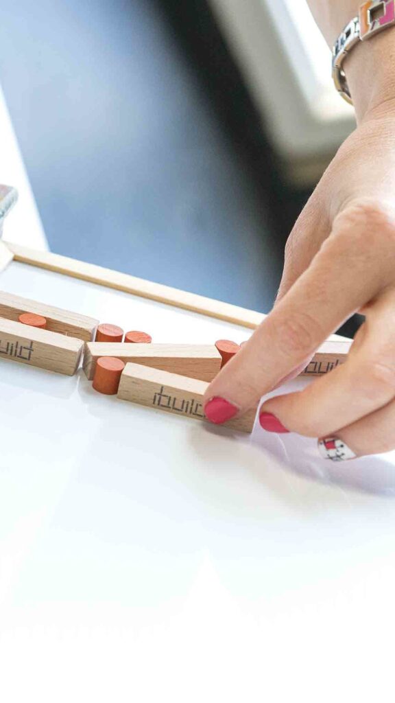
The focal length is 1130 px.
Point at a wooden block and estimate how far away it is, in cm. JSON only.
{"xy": [173, 394], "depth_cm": 39.9}
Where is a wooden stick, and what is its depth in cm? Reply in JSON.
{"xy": [136, 286], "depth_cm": 50.1}
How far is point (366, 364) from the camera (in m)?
0.369
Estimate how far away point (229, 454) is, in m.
0.384
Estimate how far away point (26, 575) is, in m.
0.307
